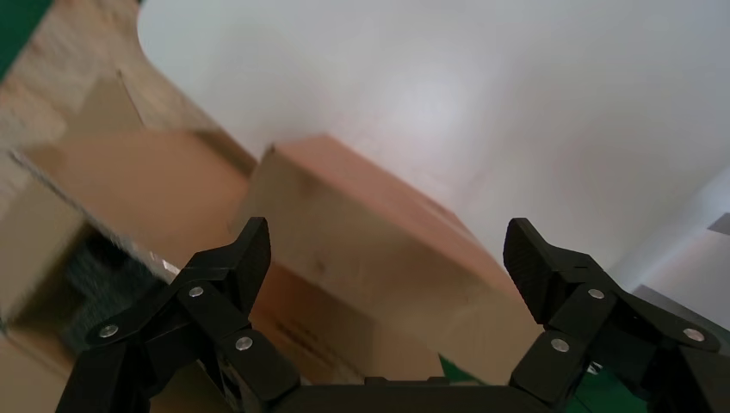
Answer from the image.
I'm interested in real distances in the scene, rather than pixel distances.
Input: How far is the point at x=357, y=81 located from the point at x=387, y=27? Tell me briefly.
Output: Close to 58 millimetres.
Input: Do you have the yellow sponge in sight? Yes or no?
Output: no
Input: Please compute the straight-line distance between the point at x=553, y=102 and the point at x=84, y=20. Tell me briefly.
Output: roughly 474 millimetres
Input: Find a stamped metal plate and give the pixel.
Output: I don't see the stamped metal plate anywhere in the frame.
